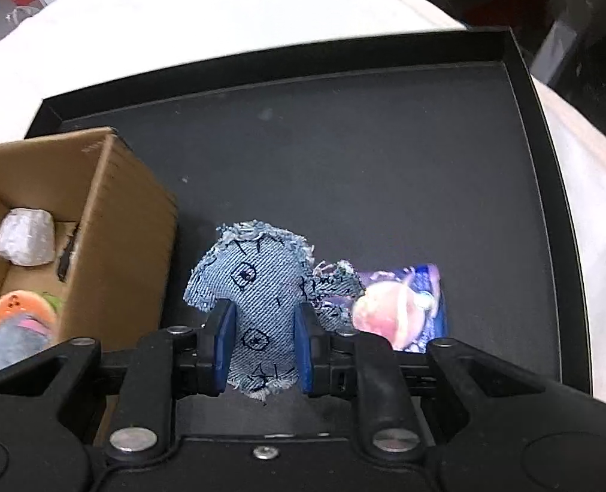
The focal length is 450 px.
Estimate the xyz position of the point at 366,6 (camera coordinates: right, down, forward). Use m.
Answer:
(0.060, -0.211, 0.353)

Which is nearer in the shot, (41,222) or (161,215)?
(161,215)

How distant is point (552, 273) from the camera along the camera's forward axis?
233 millimetres

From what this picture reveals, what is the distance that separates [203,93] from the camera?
0.342 metres

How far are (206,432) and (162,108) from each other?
0.257 metres

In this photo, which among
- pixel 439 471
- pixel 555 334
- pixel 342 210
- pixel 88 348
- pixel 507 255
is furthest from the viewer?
pixel 342 210

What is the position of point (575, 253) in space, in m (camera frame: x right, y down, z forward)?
(0.145, 0.007, 0.205)

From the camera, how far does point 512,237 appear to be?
24.6 centimetres

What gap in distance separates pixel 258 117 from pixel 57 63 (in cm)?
32.2

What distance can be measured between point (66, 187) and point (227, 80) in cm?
15.1

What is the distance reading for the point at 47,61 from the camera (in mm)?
459

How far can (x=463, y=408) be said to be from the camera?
6.9 centimetres

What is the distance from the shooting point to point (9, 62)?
0.492 meters

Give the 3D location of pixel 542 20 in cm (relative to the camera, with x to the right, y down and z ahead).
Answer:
(39.0, -34.3, 56.5)

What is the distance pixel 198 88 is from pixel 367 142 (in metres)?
0.148

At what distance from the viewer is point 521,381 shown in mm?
76

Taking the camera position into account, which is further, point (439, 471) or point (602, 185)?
point (602, 185)

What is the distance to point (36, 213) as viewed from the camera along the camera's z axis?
0.285m

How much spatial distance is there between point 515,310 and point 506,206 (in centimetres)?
6.5

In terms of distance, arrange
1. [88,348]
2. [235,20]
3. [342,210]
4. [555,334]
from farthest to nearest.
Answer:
[235,20]
[342,210]
[555,334]
[88,348]

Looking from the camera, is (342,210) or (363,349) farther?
(342,210)

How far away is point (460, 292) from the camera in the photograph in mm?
241

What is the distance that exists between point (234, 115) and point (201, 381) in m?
0.271
